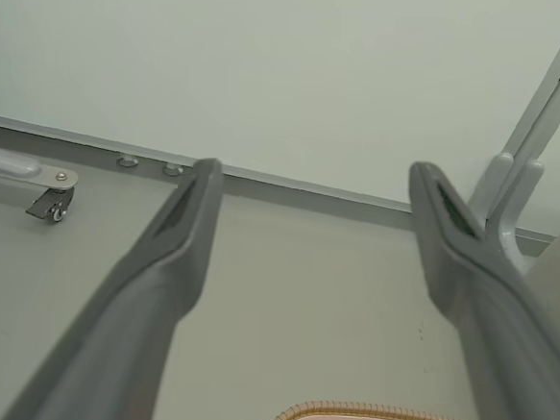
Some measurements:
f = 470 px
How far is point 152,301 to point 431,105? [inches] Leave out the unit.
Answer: 31.2
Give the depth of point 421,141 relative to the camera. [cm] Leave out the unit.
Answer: 83.8
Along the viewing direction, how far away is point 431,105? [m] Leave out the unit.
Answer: 0.793
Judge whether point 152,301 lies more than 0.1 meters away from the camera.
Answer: no
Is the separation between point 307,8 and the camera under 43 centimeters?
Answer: no
